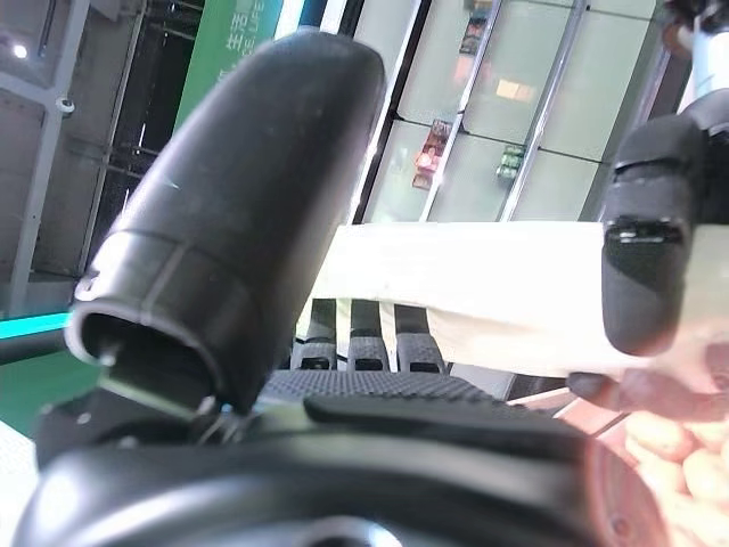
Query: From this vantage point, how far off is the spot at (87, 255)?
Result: 3.12 m
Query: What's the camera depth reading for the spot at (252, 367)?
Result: 0.06 m
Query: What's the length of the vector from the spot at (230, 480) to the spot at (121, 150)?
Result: 3.79 m
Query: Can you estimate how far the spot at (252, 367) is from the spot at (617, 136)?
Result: 2.42 m
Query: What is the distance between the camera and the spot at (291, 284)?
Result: 0.06 m
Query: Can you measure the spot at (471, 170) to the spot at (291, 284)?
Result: 2.24 m
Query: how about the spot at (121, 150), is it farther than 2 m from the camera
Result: Yes
